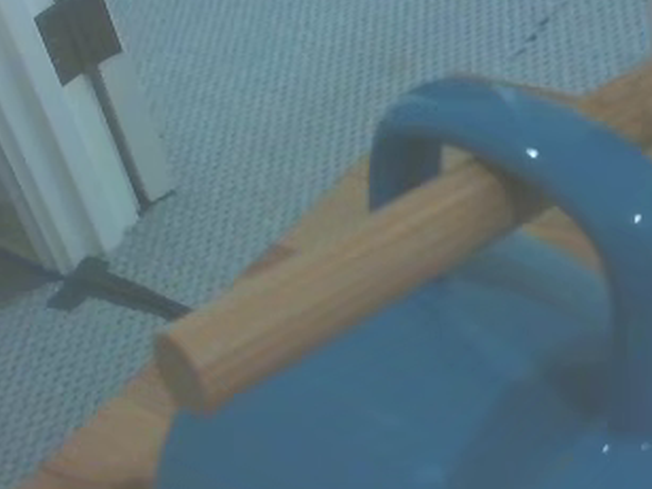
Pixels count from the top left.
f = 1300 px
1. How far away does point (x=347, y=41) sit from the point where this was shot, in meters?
2.063 meters.
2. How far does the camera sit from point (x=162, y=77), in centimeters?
211.3 centimeters.
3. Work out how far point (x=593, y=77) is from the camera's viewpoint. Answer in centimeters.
183.8 centimeters.
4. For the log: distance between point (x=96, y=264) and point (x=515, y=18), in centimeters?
74.3 centimeters.
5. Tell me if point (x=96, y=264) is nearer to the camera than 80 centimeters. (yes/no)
No.
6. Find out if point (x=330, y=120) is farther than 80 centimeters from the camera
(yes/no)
Yes.
